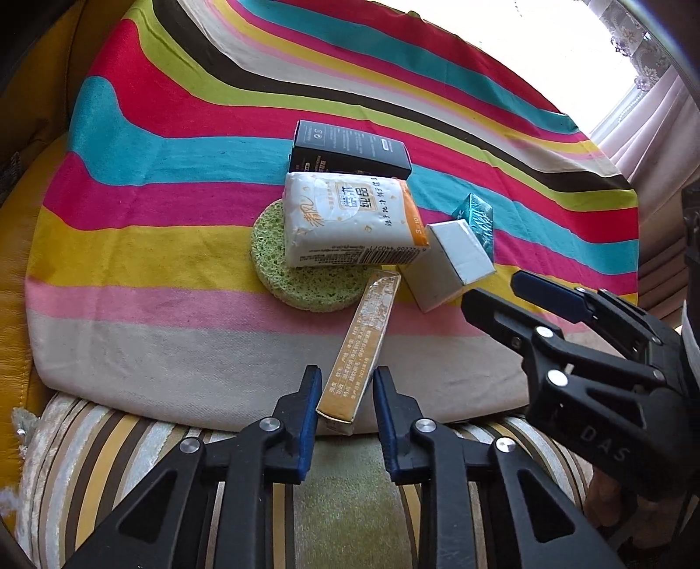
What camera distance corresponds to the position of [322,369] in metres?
0.141

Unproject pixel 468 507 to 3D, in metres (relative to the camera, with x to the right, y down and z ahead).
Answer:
(0.028, 0.046, 0.043)

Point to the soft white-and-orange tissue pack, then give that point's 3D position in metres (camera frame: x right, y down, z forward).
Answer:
(346, 219), at (0.000, -0.040, 0.126)

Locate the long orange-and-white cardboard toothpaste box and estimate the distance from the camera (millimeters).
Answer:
[361,342], 119 millimeters

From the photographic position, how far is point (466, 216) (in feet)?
0.598

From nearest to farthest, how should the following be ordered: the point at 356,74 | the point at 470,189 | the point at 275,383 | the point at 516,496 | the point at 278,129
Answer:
1. the point at 516,496
2. the point at 275,383
3. the point at 278,129
4. the point at 470,189
5. the point at 356,74

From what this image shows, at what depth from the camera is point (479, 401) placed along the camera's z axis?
15.9cm

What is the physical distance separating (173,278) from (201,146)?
128mm

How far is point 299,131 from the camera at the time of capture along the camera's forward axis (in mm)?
153

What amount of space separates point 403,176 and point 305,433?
169mm

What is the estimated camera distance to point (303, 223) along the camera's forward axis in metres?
0.120

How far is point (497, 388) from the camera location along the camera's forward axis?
166mm

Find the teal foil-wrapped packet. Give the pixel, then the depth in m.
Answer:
(477, 219), 0.178 m

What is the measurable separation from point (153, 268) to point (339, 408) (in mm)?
133

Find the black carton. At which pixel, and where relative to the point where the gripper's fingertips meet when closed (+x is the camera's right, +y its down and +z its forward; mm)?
(350,151), offset (4, -134, 27)

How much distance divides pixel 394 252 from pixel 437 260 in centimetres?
2.5

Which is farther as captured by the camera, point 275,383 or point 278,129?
point 278,129

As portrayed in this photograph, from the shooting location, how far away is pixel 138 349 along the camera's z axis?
11.4 centimetres

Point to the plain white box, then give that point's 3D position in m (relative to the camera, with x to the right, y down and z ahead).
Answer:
[451,263], at (0.056, -0.021, 0.135)

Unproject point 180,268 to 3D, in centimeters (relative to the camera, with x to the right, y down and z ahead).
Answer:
(-9.7, -2.0, 13.7)

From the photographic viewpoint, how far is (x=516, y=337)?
94 millimetres

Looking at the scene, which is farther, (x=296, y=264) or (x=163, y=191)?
(x=163, y=191)

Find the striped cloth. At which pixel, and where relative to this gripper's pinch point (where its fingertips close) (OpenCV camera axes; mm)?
(175, 219), offset (-113, -90, 18)
